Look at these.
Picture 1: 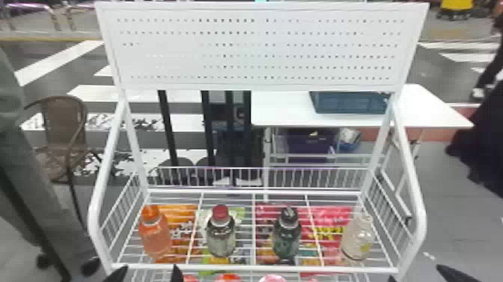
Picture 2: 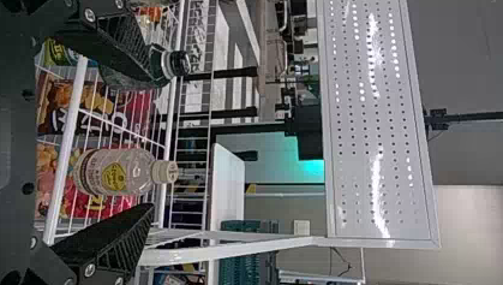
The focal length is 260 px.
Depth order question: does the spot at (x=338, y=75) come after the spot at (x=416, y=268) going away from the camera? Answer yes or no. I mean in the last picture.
No
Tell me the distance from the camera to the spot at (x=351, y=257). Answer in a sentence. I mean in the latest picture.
I'd say 190 centimeters.
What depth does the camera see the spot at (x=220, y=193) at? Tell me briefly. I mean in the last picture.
Somewhere near 129 centimeters.
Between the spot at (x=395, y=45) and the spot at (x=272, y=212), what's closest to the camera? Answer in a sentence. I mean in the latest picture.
That would be the spot at (x=395, y=45).
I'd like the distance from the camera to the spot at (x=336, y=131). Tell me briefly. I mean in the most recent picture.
Somewhere near 50 centimeters.
